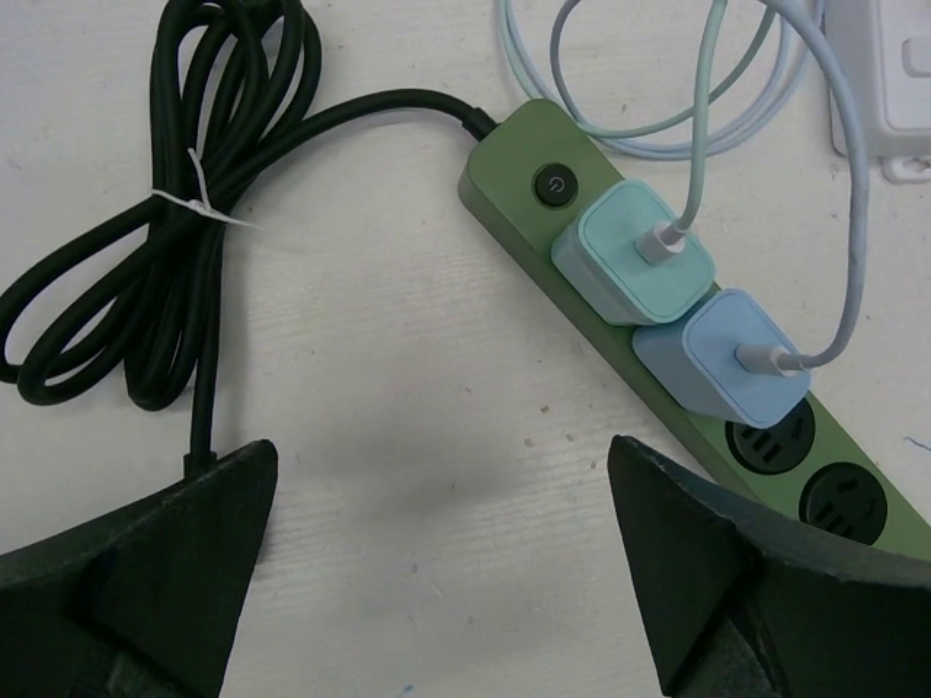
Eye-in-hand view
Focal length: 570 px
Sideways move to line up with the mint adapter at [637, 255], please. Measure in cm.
5.6 cm right.
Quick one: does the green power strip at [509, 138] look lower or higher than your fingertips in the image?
Higher.
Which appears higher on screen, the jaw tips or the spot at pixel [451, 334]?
The spot at pixel [451, 334].
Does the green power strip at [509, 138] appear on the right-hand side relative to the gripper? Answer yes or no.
Yes.
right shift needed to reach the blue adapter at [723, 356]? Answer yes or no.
Yes.
